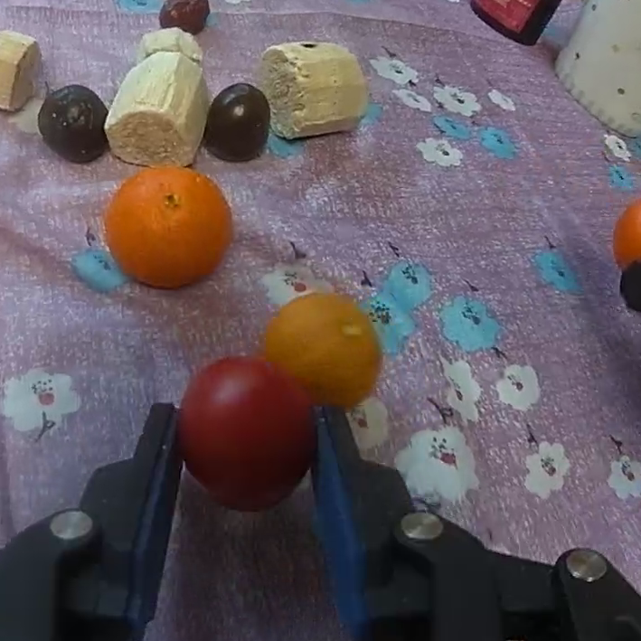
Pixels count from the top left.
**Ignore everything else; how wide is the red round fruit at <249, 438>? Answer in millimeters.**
~27 millimeters

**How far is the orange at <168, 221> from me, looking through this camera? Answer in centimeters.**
~14 centimeters

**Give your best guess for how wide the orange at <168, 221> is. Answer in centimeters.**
~3 centimeters

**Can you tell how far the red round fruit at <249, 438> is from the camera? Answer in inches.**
~4 inches

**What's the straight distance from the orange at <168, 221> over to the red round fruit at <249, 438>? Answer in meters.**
~0.06 meters

